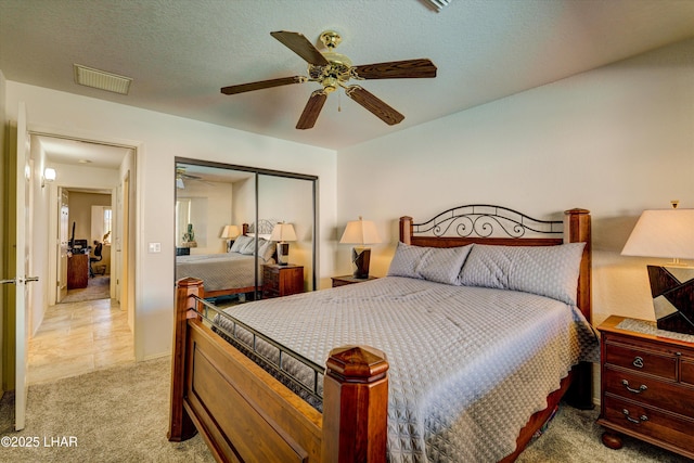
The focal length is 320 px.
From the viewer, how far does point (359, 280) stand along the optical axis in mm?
3805

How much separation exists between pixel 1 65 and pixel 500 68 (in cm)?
376

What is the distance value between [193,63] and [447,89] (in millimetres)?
2076

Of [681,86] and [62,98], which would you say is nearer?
[681,86]

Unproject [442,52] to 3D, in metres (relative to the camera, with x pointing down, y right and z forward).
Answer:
(-1.26, 0.68, 2.23)

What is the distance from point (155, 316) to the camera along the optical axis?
127 inches

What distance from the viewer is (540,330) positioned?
5.80 feet

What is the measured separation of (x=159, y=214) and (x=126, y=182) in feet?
6.21

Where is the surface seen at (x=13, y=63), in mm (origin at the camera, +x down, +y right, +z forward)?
(-1234, -2448, 2324)

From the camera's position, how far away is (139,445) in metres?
1.91

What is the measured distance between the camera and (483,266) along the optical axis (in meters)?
2.63

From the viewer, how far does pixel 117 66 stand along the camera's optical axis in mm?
2385

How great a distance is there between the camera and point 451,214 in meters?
3.42

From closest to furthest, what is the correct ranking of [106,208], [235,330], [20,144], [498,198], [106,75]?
[235,330], [20,144], [106,75], [498,198], [106,208]

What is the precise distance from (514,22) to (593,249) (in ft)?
5.77

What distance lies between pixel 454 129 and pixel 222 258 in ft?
10.1

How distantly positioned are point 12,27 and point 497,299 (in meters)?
3.51

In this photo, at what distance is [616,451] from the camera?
1.87 m

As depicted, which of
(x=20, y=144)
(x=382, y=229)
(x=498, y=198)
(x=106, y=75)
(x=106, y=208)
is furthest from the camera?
(x=106, y=208)

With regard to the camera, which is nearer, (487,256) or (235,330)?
(235,330)

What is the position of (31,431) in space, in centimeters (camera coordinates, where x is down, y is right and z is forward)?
(128, -202, 203)

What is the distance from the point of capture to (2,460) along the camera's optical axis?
179 cm
